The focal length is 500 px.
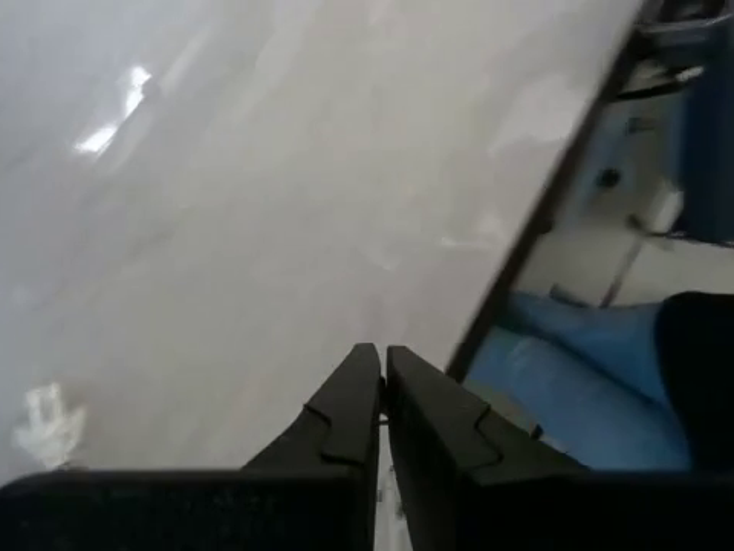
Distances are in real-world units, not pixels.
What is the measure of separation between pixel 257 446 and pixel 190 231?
9.9 cm

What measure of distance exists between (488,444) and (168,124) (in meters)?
0.146

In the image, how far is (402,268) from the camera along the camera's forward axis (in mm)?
239

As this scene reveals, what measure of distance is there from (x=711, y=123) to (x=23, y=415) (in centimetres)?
138.5

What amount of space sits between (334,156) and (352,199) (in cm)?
2.0

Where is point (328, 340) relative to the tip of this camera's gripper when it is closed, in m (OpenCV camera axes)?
(-0.021, 0.009, 0.112)

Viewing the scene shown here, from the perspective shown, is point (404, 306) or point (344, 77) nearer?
point (344, 77)

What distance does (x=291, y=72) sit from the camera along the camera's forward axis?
7.22 inches

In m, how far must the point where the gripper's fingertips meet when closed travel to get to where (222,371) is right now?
0.106

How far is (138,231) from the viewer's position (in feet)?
0.535

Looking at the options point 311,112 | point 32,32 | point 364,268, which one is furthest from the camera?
point 364,268

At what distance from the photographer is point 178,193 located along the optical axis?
16.9cm

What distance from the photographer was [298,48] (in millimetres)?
183

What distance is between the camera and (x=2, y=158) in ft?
0.447

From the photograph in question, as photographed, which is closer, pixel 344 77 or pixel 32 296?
pixel 32 296

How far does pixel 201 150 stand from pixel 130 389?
89mm

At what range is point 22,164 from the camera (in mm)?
139

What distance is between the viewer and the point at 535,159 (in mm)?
280

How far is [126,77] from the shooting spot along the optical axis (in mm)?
151

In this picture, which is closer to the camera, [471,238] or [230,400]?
[230,400]

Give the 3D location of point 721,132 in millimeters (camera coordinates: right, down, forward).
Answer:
(779, -315, 1133)

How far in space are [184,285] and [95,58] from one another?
7.8cm

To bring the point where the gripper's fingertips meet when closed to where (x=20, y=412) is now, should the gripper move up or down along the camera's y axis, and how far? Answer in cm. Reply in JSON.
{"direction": "down", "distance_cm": 2.4}

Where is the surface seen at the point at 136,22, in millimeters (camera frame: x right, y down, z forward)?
(-72, -79, 149)

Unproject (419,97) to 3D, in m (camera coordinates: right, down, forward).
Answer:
(0.023, -0.079, 0.222)

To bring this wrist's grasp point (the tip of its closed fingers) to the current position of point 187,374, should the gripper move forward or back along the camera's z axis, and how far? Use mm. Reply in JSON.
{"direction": "forward", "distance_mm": 75}

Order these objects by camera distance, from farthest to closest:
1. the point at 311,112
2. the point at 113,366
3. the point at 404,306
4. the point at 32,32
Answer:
the point at 404,306, the point at 311,112, the point at 113,366, the point at 32,32
